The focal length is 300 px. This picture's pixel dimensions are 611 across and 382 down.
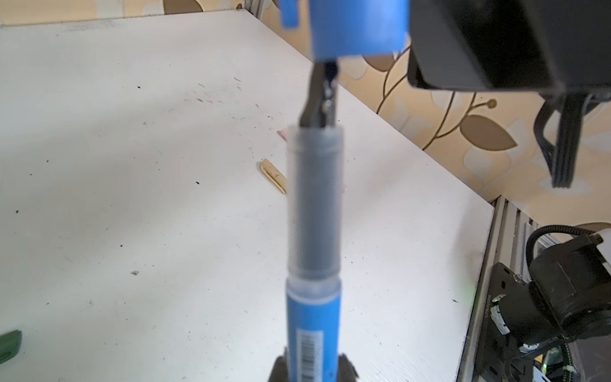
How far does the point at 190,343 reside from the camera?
25.8cm

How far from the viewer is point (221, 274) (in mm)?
307

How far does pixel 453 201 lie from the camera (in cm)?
54.8

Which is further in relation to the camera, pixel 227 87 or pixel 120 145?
pixel 227 87

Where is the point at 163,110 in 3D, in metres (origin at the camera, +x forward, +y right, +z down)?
(0.425, -0.197, -0.103)

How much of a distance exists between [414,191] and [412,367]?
282 millimetres

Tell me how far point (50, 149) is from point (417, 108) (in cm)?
63.5

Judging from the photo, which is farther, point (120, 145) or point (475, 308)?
point (475, 308)

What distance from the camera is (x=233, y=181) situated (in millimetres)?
390

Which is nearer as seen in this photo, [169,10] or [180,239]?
[180,239]

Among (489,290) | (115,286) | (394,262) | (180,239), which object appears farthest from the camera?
(489,290)

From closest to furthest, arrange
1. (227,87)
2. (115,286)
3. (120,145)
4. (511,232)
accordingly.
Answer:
1. (115,286)
2. (120,145)
3. (227,87)
4. (511,232)

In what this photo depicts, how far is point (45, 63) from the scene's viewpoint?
403 millimetres

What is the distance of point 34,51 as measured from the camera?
408mm

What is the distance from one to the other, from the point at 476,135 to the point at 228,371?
0.616 metres

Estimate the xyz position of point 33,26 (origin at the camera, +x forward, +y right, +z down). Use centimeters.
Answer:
(43.8, -38.1, -21.4)

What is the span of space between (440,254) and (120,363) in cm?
41.1

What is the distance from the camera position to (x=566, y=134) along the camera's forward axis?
116mm

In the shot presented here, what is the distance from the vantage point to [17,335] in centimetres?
21.6

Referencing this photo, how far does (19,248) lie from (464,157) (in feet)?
2.355

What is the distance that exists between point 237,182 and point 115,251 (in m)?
0.154

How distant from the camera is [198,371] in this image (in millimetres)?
247

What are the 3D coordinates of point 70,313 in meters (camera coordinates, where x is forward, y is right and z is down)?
(0.243, -0.190, 0.093)
